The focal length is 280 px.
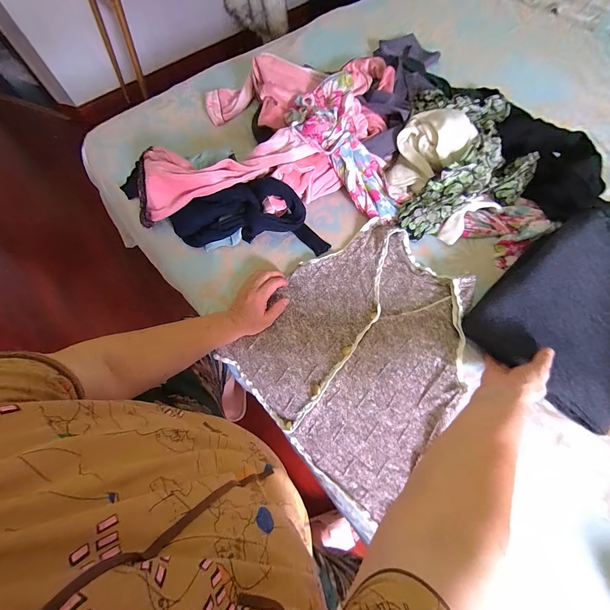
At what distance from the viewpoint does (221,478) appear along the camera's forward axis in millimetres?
277

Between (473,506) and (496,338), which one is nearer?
(473,506)

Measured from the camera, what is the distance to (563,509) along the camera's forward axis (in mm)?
432

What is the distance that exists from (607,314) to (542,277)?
12.0 centimetres

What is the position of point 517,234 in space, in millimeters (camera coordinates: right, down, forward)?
(439, -145, 572)

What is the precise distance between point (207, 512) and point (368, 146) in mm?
737

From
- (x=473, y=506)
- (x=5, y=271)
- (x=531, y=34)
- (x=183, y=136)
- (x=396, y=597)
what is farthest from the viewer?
(x=5, y=271)

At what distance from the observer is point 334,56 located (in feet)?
3.116

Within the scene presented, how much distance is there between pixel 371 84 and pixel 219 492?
0.907m

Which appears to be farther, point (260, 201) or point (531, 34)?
point (531, 34)

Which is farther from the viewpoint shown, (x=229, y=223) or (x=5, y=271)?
(x=5, y=271)

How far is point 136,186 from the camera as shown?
0.662 metres

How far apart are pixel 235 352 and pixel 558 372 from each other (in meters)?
0.568

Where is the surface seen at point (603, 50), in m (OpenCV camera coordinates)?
(0.986, -0.839, 0.915)

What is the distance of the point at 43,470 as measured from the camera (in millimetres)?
195

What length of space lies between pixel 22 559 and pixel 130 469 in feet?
0.269

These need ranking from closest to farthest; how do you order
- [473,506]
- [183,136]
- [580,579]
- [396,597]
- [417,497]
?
[396,597]
[473,506]
[417,497]
[580,579]
[183,136]

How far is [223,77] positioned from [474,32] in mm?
939

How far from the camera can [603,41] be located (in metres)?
0.922

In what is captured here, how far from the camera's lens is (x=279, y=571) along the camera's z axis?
224 millimetres

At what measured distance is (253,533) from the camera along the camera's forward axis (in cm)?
24.9

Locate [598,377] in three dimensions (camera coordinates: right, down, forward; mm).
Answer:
(476, 117, 450)

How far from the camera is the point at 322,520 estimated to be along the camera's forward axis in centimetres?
90.4
